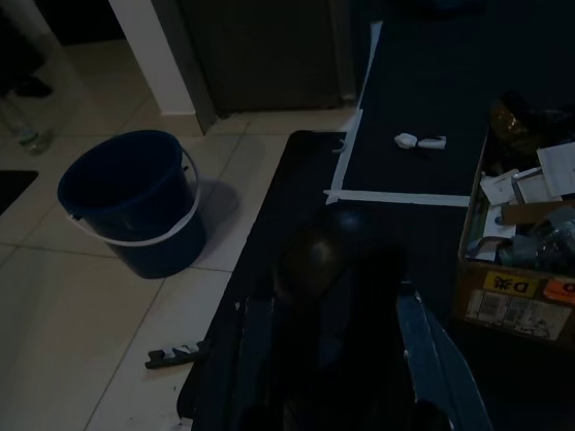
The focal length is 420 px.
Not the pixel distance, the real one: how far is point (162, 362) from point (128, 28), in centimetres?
83.7
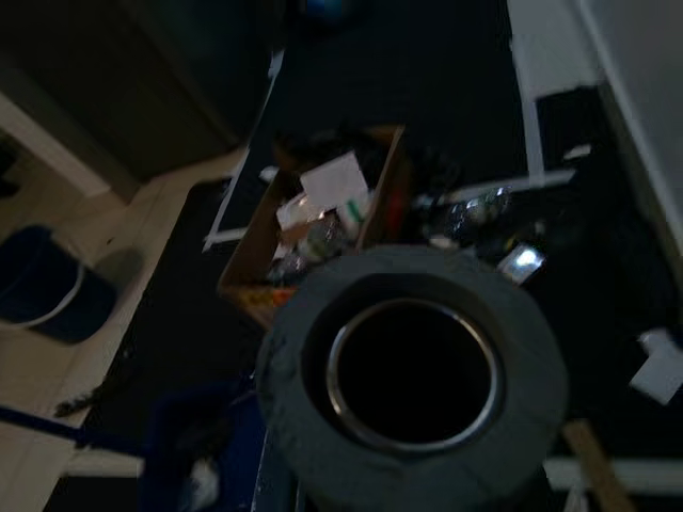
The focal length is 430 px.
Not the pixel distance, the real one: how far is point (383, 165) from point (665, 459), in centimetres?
61.4
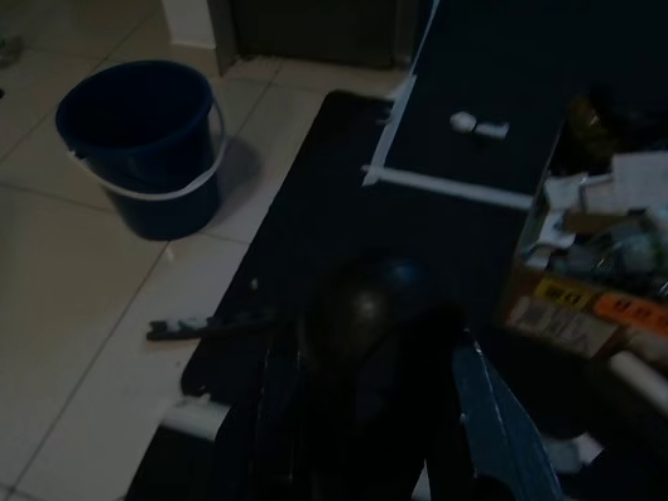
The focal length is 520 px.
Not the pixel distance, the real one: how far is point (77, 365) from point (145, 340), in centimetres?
11.1
